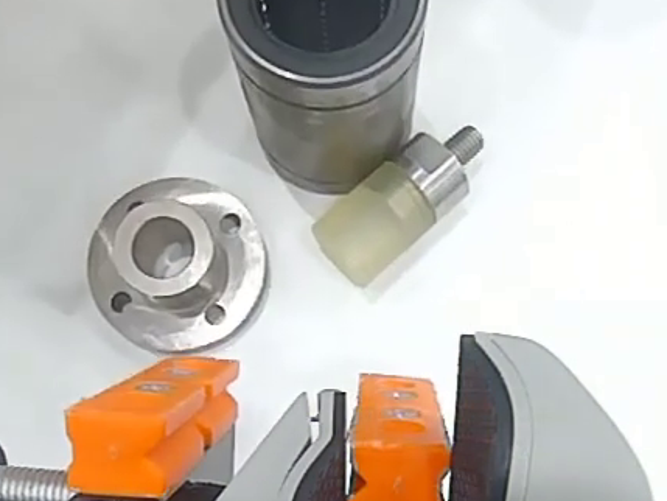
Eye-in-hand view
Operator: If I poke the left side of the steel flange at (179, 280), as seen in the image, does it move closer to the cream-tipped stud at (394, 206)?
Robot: Yes.
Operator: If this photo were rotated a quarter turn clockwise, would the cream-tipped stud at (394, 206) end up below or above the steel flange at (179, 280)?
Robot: Below.
